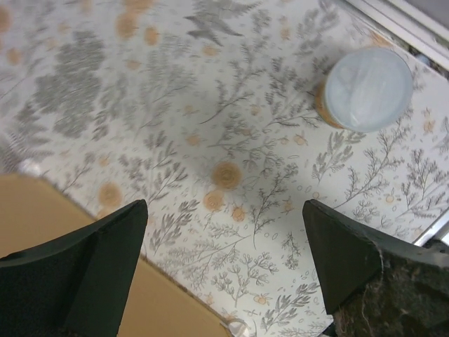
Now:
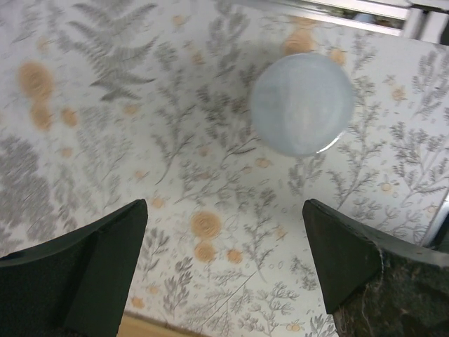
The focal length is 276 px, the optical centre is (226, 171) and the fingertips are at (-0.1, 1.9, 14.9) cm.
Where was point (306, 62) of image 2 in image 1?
[388, 57]
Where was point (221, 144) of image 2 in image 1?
[272, 111]
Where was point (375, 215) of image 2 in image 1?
[371, 220]
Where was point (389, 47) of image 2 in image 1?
[436, 87]
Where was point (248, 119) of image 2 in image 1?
[303, 99]
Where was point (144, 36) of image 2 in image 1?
out of view
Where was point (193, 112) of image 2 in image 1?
[261, 75]
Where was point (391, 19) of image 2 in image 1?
[442, 69]
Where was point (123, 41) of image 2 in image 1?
out of view
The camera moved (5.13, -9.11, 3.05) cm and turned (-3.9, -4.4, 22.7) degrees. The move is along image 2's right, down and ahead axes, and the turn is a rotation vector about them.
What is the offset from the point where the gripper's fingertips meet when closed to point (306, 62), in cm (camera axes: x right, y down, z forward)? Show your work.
Same point in image 1: (388, 57)
Lens distortion: small
Without the rotation = (388, 57) rotated by (3.9, 4.4, -22.7) degrees = (358, -34)
Parallax in y = -34 - 62 = -96 px
Pixels from centre = -34 - 171 = -205 px
Depth = (focal length * move down - pixels from centre * move ahead) / parallax = (276 * (-9.11) - (-205) * 3.05) / (-96) = (-2514.36 - (-625.25)) / (-96) = -1889.11 / (-96) = 19.7 cm
Right of the camera: about 5.7 cm
Down from the camera: about -7.9 cm
Offset = (right, down, depth) - fingertips = (5.7, -7.9, 19.7) - (-0.1, 1.9, 14.9) = (5.8, -9.8, 4.8) cm
Would the fingertips close on that exact spot? no
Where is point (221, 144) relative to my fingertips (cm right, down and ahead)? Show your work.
Same point in image 1: (272, 111)
Lens distortion: small
Without the rotation = (272, 111) rotated by (3.9, 4.4, -22.7) degrees = (263, 73)
Parallax in y = 73 - 144 = -71 px
Pixels from centre = 73 - 171 = -98 px
Depth = (focal length * move down - pixels from centre * move ahead) / parallax = (276 * (-9.11) - (-98) * 3.05) / (-71) = (-2514.36 - (-298.9)) / (-71) = -2215.46 / (-71) = 31.2 cm
Right of the camera = (x - centre x) * depth / focal length = (221 - 226) * 31.2 / 276 = -0.6 cm
Down from the camera = (y - centre y) * depth / focal length = (144 - 171) * 31.2 / 276 = -3.1 cm
Offset = (right, down, depth) - fingertips = (-0.6, -3.1, 31.2) - (-0.1, 1.9, 14.9) = (-0.5, -5.0, 16.3) cm
Would the fingertips close on that exact spot? no
